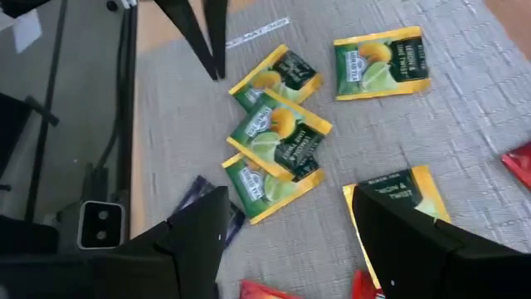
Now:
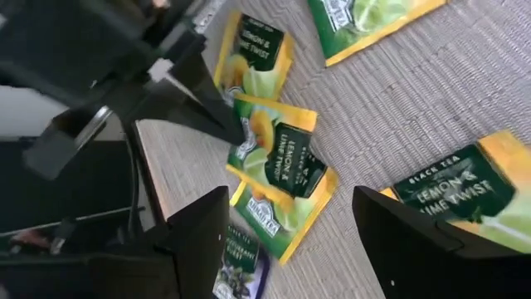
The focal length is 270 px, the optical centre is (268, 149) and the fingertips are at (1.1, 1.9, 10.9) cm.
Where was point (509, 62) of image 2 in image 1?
[435, 133]
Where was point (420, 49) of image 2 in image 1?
[393, 111]
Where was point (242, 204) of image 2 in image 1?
[235, 169]
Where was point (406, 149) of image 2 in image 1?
[370, 163]
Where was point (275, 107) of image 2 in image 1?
[300, 111]
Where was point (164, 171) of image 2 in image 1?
[151, 123]
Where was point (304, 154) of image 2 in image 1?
[313, 147]
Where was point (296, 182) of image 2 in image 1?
[300, 164]
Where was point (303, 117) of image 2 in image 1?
[321, 124]
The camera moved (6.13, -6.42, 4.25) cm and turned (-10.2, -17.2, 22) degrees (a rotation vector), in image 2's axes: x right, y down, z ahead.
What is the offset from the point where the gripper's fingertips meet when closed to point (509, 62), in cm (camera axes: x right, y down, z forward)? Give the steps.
Same point in image 1: (435, 133)
Lens distortion: small
Without the rotation = (435, 133) rotated by (10.2, 17.2, -22) degrees = (553, -31)
Shift in y = -31 − 62 = -93 px
Pixels from centre = -31 − 149 = -180 px
Depth = (focal length × move down − pixels from centre × move ahead) / shift = (270 × (-6.42) − (-180) × 4.25) / (-93) = (-1733.4 − (-765)) / (-93) = -968.4 / (-93) = 10.4 cm
Right of the camera = (x − centre x) × depth / focal length = (509 − 268) × 10.4 / 270 = 9.3 cm
Down from the camera = (y − centre y) × depth / focal length = (62 − 149) × 10.4 / 270 = -3.4 cm
Offset = (right, down, depth) − fingertips = (9.3, -3.4, 10.4) − (1.1, 1.9, 10.9) = (8.2, -5.3, -0.5) cm
Between the fingers? no
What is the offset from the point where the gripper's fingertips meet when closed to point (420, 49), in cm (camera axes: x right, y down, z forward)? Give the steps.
Same point in image 1: (393, 111)
Lens distortion: small
Without the rotation = (393, 111) rotated by (10.2, 17.2, -22) degrees = (479, -29)
Shift in y = -29 − 49 = -78 px
Pixels from centre = -29 − 149 = -178 px
Depth = (focal length × move down − pixels from centre × move ahead) / shift = (270 × (-6.42) − (-178) × 4.25) / (-78) = (-1733.4 − (-756.5)) / (-78) = -976.9 / (-78) = 12.5 cm
Right of the camera = (x − centre x) × depth / focal length = (420 − 268) × 12.5 / 270 = 7.0 cm
Down from the camera = (y − centre y) × depth / focal length = (49 − 149) × 12.5 / 270 = -4.6 cm
Offset = (right, down, depth) − fingertips = (7.0, -4.6, 12.5) − (1.1, 1.9, 10.9) = (5.9, -6.5, 1.6) cm
Between the fingers? no
